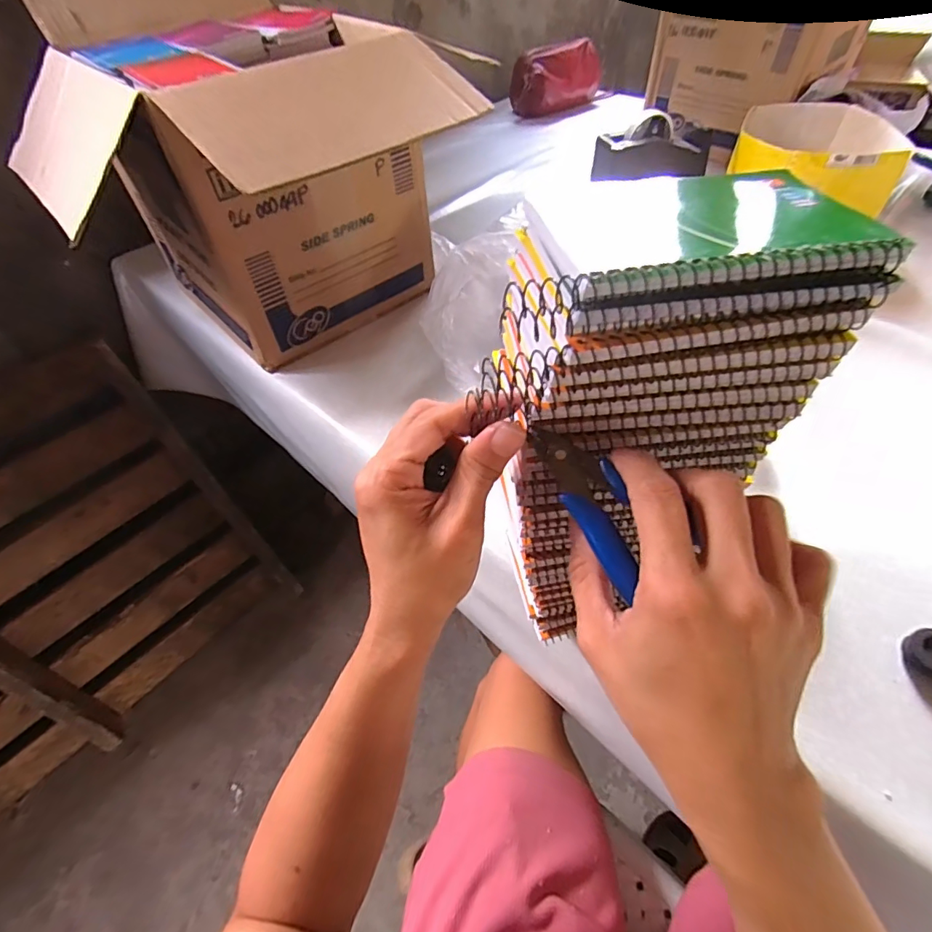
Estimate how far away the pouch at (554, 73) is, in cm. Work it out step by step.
Edges: (509, 90), (601, 69)
Real span ~ 22.6 cm
Span in the image = sqrt((601 - 509)**2 + (90 - 69)**2) = 94 px
Focal length ~ 480 px
Depth = focal length * real span / span in the image = 480 * 22.6 / 94 = 115.4 cm
